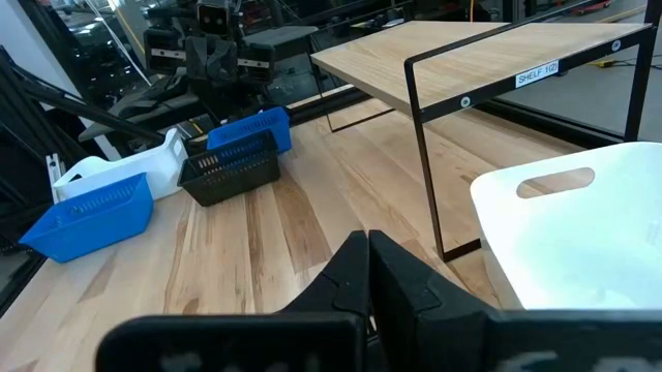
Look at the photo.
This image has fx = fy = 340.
I want to know how far pixel (628, 244) is from the camera. Reply in plain English.

Roughly 26.1 cm from the viewpoint.

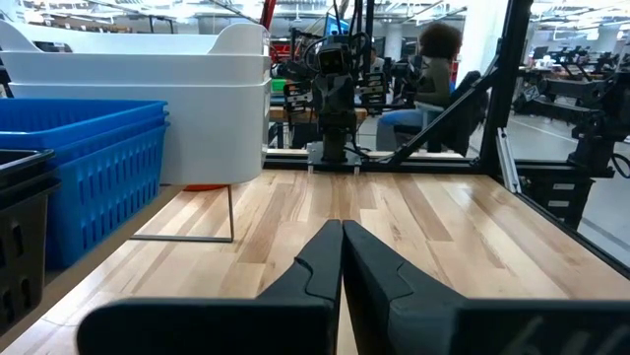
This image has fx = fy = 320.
I want to know how far pixel (494, 255) is from the camera. Reply in plain English.

Roughly 44.1 cm from the viewpoint.

